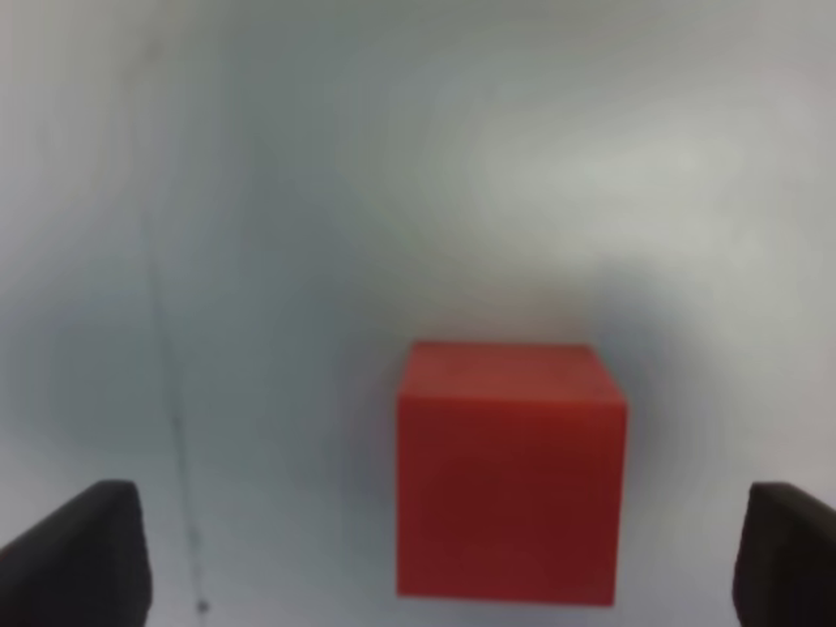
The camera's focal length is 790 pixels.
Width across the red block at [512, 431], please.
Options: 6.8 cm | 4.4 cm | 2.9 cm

4.4 cm

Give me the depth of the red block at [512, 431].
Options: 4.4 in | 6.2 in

6.2 in

